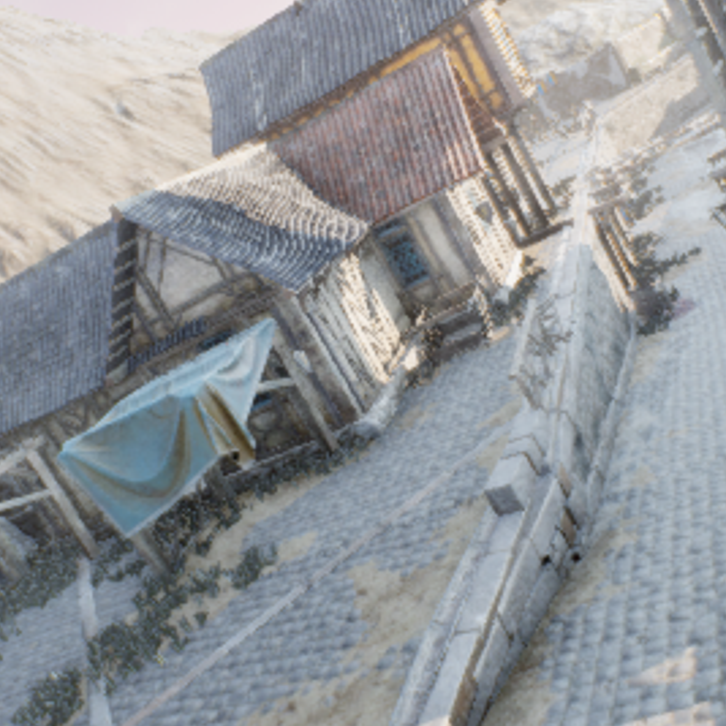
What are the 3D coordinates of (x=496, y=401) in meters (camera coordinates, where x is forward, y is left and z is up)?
(15.87, -2.44, -0.63)

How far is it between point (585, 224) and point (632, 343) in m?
4.20

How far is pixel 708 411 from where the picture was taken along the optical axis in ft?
49.9

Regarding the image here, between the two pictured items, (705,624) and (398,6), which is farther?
(398,6)

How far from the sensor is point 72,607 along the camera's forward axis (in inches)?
705

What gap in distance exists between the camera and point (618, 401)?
1809 centimetres

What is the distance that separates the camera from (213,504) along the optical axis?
59.8 ft

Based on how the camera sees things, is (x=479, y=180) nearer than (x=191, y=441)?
No

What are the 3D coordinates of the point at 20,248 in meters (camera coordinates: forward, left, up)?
(73.59, 28.78, 9.90)

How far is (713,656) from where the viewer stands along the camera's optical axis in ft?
26.7

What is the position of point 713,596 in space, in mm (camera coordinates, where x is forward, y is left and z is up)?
(9161, -3659, -2394)

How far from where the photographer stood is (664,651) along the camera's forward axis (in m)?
8.64

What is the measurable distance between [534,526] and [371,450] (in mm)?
6226

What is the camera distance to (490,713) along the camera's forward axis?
910cm

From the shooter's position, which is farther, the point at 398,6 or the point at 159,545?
the point at 398,6

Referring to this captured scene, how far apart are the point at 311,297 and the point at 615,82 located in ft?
141

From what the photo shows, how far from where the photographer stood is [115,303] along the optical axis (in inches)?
698

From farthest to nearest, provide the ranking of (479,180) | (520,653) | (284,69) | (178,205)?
(284,69) → (479,180) → (178,205) → (520,653)

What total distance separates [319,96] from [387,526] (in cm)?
1595

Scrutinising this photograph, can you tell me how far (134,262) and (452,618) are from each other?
10881mm

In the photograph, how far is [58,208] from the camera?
77736 millimetres

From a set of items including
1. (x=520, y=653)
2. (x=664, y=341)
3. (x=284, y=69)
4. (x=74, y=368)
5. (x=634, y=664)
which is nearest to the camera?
(x=634, y=664)

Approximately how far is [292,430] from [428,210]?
6520 millimetres
